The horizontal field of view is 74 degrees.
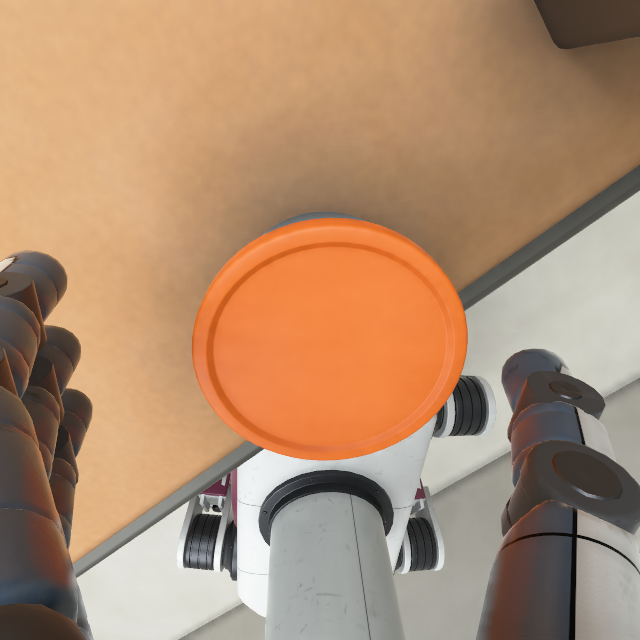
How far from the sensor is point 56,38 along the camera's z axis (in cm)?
14.2

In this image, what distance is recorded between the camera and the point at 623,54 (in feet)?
0.501

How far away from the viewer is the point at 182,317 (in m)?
0.193

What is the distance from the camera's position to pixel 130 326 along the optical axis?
0.635 ft

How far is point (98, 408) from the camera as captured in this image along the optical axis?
214mm

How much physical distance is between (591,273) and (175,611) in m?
1.887

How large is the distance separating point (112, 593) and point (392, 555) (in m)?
1.443

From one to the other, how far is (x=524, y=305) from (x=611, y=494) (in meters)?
1.140

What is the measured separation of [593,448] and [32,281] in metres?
0.132

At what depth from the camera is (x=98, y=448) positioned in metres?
0.226

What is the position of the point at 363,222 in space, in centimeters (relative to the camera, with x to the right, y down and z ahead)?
(1.3, -3.0, 13.0)

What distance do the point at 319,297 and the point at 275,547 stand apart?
50.7cm

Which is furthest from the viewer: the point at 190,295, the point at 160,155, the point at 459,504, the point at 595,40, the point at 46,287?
the point at 459,504

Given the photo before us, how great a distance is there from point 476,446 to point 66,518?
1.402 metres

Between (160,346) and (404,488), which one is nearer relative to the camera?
(160,346)

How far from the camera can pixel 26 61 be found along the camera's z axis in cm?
14.5

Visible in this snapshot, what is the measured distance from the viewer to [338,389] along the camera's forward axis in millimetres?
153

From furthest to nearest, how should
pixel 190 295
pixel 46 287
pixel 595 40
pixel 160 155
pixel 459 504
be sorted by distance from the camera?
pixel 459 504, pixel 190 295, pixel 160 155, pixel 595 40, pixel 46 287

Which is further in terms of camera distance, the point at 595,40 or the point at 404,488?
the point at 404,488

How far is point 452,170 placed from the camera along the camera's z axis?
0.553 ft

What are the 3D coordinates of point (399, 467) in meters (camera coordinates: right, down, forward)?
(0.110, 0.204, 0.585)

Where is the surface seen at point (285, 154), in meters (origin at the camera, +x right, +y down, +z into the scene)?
(-0.013, -0.064, 0.163)
